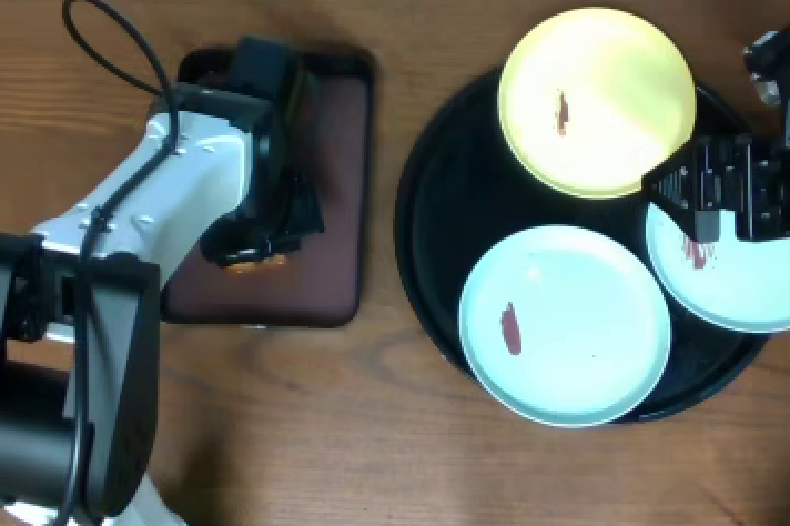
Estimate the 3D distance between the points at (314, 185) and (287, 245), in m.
0.055
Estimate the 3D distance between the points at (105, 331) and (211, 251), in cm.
35.9
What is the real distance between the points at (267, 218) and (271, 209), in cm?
1.0
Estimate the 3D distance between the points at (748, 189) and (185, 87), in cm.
36.8
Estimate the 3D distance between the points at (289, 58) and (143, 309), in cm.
33.0
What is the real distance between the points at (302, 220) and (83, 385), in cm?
37.4
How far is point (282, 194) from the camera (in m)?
0.780
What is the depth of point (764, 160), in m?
0.625
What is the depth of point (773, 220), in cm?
63.0
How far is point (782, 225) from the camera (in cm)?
63.4
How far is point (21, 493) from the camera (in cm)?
47.6
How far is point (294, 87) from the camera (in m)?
0.763
